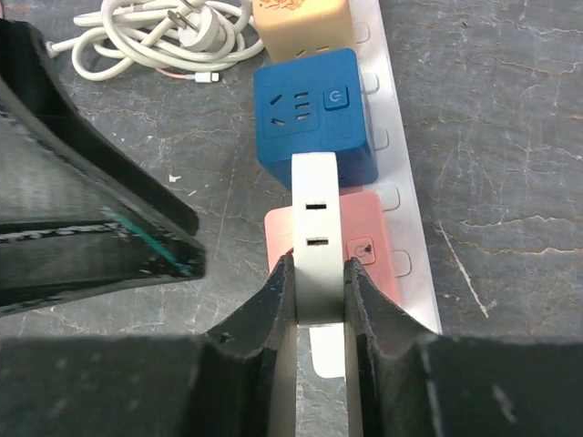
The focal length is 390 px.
Quick one: how much further out is the spot at pixel (304,19) than the spot at pixel (35,167) (centimetres)?
9.3

Quick one: how much further out is the spot at pixel (220,213) than the spot at pixel (546,142) (centimetres)?
5.5

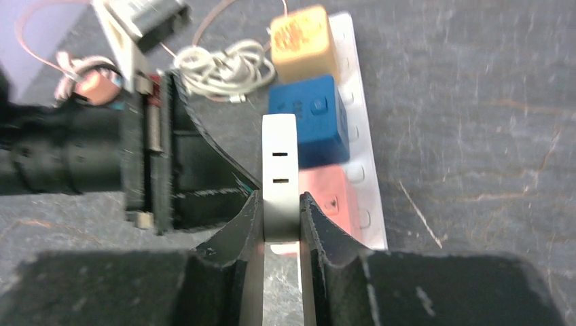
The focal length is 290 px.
Quick one: how much further out is the spot at pixel (522,183) than the spot at pixel (138,212) (centimetres)?
8.6

